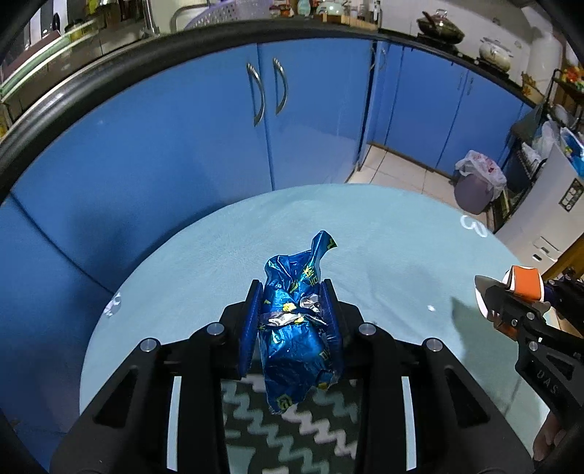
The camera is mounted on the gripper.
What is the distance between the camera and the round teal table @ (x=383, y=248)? 204 millimetres
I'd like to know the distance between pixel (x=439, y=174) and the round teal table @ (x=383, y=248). 1418 millimetres
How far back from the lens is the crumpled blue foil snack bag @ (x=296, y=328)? 91 millimetres
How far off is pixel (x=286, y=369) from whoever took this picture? 83 millimetres
